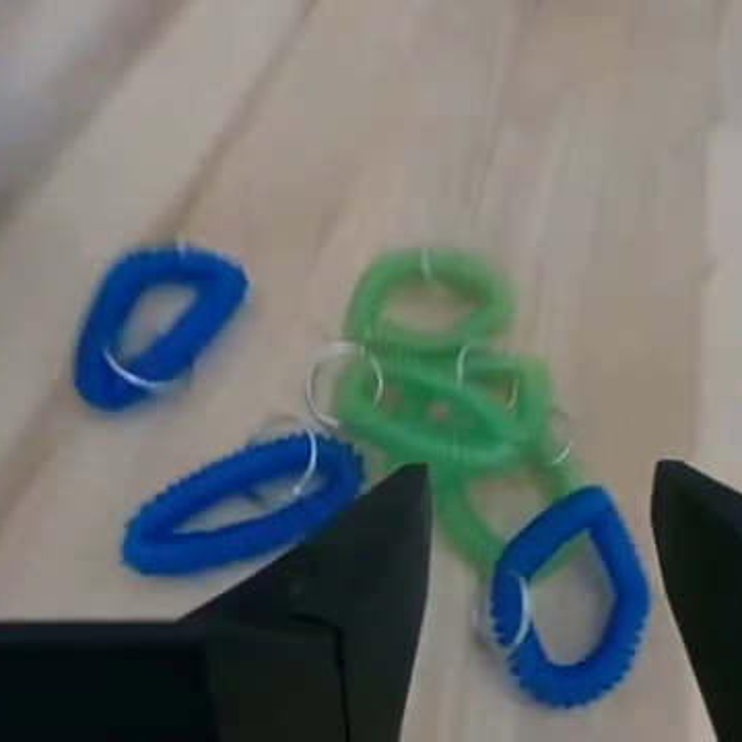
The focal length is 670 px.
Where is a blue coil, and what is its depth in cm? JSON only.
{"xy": [120, 382], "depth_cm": 18.7}
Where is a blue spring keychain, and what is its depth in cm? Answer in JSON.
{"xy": [563, 687], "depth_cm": 17.3}
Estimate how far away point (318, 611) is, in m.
0.061
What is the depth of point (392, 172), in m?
0.254
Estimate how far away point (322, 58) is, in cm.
27.5
